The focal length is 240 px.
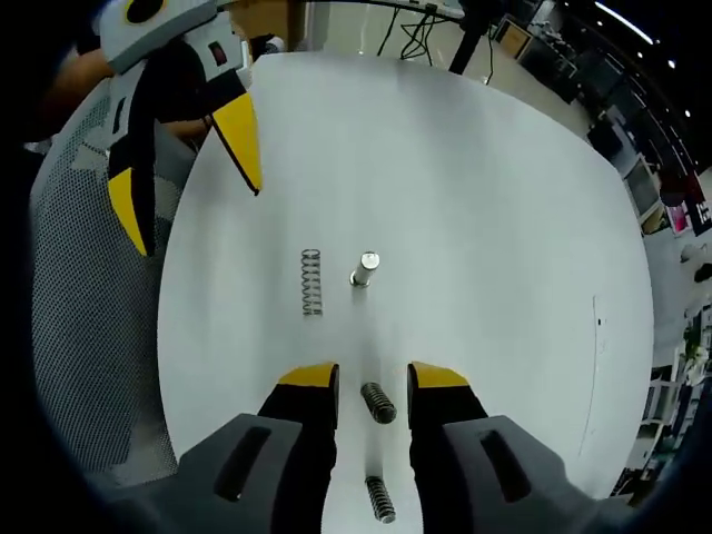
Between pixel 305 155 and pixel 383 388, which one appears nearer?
pixel 383 388

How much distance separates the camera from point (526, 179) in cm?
27.0

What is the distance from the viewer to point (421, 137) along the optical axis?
0.254m

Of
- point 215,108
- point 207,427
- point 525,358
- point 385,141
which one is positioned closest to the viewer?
point 215,108

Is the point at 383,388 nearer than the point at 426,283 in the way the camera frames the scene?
Yes

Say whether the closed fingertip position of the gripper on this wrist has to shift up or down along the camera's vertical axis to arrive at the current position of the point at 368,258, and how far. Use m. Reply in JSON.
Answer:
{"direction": "up", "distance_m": 0.066}

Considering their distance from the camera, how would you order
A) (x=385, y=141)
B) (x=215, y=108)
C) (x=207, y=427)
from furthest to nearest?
(x=385, y=141)
(x=207, y=427)
(x=215, y=108)

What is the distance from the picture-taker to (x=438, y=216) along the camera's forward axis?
224mm

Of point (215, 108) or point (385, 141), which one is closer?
point (215, 108)

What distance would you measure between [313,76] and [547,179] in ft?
1.341

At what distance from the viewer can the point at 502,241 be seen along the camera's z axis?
0.751 feet

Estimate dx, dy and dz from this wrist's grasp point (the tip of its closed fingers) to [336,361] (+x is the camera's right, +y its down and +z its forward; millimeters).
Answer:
(-26, 13, 48)

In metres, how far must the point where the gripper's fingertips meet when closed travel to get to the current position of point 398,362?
0.062

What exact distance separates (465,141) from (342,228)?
214 millimetres

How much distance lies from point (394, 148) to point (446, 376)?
0.775 ft

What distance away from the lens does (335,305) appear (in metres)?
0.186

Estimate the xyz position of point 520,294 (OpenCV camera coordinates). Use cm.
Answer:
(16.8, 3.1, 21.5)

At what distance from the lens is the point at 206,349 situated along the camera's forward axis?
15.8cm

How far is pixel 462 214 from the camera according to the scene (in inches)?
9.04

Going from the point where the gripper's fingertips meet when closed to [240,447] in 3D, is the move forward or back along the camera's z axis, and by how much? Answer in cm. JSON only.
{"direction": "back", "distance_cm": 8.2}

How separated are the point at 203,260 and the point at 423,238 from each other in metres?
0.205

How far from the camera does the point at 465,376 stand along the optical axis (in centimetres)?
18.4

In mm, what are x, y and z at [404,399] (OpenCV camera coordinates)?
(33, 111, 171)

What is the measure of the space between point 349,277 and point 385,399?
0.331ft

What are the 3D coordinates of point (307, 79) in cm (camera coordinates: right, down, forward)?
(-8.5, -27.8, 26.5)

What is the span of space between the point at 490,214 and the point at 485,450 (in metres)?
0.249

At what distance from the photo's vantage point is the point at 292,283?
18.5 cm
